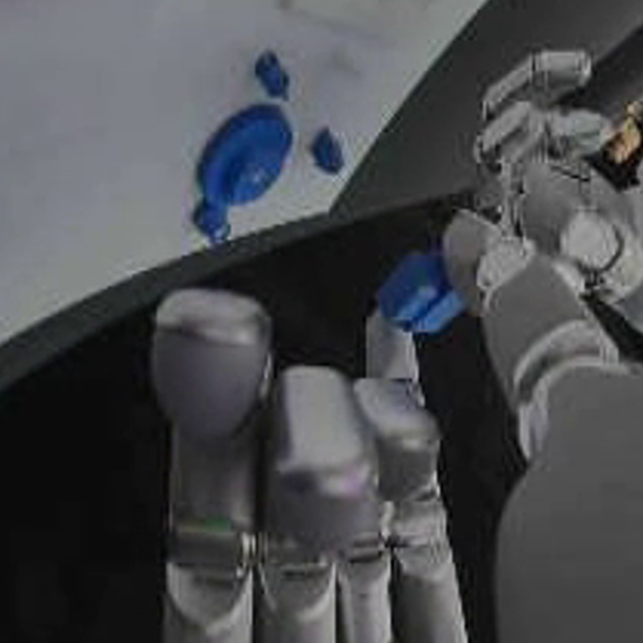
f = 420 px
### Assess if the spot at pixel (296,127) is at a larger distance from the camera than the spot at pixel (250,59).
yes

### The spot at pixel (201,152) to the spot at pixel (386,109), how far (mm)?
164 millimetres

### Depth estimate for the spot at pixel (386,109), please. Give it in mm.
335 millimetres

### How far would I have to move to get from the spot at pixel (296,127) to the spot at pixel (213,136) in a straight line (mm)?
68 millimetres

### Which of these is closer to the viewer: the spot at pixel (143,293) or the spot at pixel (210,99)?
the spot at pixel (210,99)

